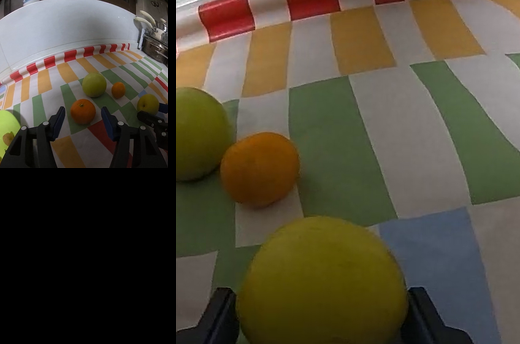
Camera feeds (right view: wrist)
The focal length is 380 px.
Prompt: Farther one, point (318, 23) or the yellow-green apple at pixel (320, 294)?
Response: Point (318, 23).

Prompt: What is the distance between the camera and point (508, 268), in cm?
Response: 13.2 cm.

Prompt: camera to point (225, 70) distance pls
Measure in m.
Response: 0.269 m.

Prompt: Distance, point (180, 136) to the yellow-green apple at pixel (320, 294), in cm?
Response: 11.6 cm.

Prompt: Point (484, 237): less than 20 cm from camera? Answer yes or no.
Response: Yes.

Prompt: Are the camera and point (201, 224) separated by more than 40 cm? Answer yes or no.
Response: No.

